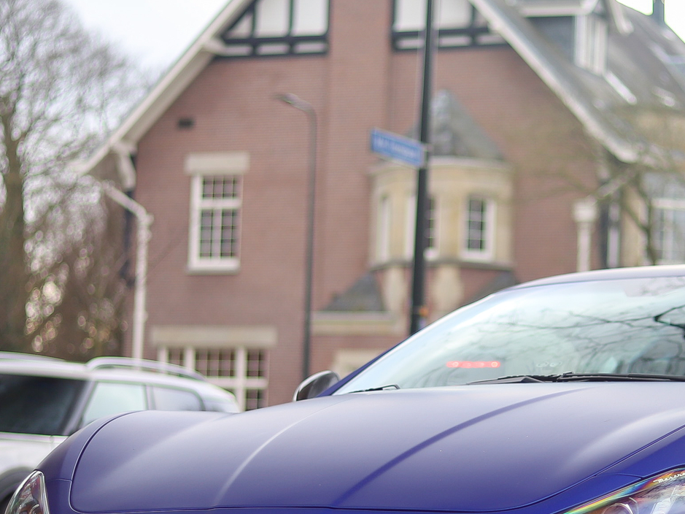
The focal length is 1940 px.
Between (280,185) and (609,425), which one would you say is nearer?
(609,425)

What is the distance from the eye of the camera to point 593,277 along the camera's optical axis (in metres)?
6.24

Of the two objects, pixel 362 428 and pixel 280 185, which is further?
pixel 280 185

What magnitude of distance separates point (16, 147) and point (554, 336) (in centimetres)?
4058

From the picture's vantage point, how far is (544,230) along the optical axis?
42.2m

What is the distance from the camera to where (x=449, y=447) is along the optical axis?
177 inches

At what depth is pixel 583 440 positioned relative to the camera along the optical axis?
4401mm

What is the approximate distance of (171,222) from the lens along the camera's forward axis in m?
45.9

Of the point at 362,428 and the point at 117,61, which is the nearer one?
the point at 362,428

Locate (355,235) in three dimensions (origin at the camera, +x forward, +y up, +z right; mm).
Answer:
(43812, 480, 301)

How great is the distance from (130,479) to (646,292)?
188 cm

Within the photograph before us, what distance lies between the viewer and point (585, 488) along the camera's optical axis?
4.19 metres

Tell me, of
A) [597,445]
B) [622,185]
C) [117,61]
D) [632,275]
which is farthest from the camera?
[117,61]

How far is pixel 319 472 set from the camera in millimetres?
4479

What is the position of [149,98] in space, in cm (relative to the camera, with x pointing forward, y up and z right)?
(4564, 364, -444)

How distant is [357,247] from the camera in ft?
144

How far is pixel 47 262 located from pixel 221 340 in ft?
27.5

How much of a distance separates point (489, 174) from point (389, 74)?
3.48 metres

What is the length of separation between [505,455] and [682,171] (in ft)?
118

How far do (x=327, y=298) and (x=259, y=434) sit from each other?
1523 inches

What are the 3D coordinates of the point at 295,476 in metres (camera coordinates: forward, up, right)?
(4.48, -0.51, -0.11)

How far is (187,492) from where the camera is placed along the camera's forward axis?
4.55 metres

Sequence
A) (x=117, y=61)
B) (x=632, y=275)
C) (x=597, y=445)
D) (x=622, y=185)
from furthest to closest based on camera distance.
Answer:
(x=117, y=61) → (x=622, y=185) → (x=632, y=275) → (x=597, y=445)
